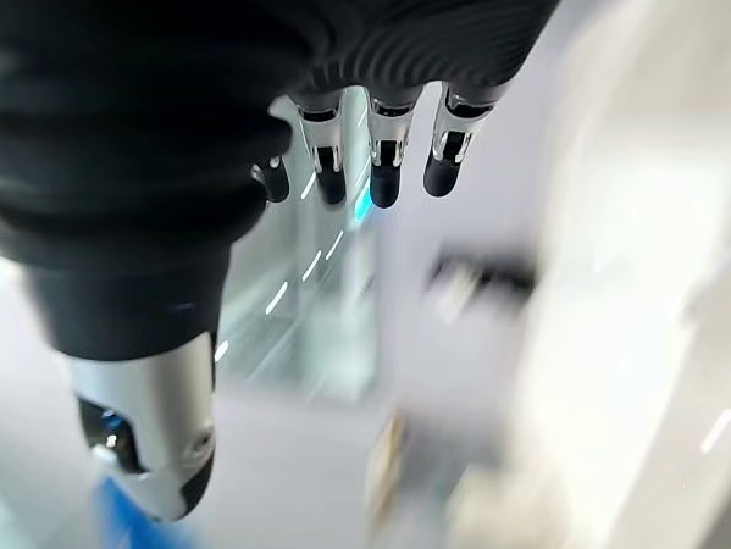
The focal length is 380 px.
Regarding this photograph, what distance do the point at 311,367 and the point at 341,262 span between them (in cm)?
26.7

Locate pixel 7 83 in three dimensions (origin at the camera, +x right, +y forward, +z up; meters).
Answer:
(-0.045, 0.048, 0.024)

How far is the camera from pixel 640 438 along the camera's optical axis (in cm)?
30.0

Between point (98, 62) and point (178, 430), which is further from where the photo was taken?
point (178, 430)

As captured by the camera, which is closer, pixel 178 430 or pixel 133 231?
pixel 133 231

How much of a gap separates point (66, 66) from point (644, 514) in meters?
0.405

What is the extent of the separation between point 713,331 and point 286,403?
850mm

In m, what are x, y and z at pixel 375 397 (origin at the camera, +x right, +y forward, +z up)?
(0.020, 0.869, -0.281)

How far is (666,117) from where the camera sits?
317mm

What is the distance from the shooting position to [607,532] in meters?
0.327

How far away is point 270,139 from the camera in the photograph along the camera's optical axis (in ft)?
0.226

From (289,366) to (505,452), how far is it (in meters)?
0.516

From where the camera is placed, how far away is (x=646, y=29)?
372 mm

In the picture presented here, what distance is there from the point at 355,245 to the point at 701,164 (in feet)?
1.851

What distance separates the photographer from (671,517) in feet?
0.932

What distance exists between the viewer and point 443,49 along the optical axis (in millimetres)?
82

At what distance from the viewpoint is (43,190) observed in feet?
0.179

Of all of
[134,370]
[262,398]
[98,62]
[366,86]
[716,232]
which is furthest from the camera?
[262,398]

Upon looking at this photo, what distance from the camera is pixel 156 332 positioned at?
72mm

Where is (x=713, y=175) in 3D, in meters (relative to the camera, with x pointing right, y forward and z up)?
(0.220, 0.253, 0.063)

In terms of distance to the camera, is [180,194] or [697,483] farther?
[697,483]

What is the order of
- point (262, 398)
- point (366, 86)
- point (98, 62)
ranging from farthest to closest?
point (262, 398) > point (366, 86) > point (98, 62)

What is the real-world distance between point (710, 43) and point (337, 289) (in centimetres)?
64.7
